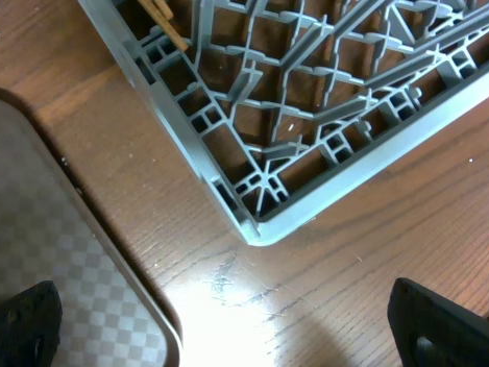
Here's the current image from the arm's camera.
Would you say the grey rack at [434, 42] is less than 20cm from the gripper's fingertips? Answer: No.
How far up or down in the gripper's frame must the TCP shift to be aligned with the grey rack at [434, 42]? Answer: 6.4cm up.
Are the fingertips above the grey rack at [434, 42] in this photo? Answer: No.
